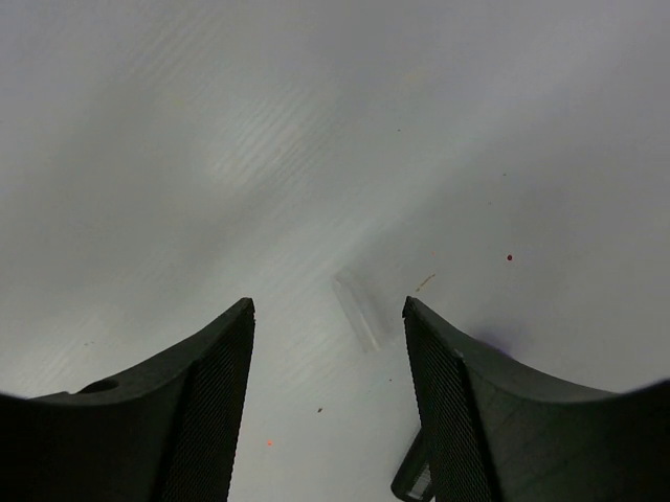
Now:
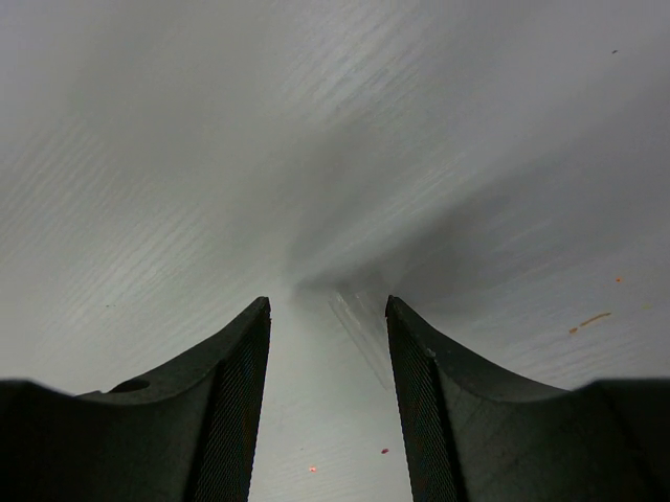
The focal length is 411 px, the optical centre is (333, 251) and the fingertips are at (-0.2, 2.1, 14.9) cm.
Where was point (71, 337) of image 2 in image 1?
[51, 380]
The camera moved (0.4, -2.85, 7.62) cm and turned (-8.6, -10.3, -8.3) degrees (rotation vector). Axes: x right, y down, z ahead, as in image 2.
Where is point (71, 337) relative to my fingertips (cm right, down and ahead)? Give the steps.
In image 1: (51, 380)
Lens distortion: small
Corrected for the turn = (51, 380) rotated by (8.6, 10.3, 8.3) degrees = (145, 274)
Disparity in x = 145 − 71 = 74 px
Pixels from centre = 145 − 333 = -188 px
Depth = (focal length × move right − pixels from centre × move ahead) / disparity = (411 × 0.4 − (-188) × 7.62) / 74 = (164.4 − (-1432.56)) / 74 = 1596.96 / 74 = 21.6 cm
Right of the camera ≈ -14.0 cm
Down from the camera ≈ 4.5 cm
Offset = (right, down, depth) − fingertips = (-14.0, 4.5, 21.6) − (-0.2, 2.1, 14.9) = (-13.8, 2.4, 6.7) cm
Between the fingers? no
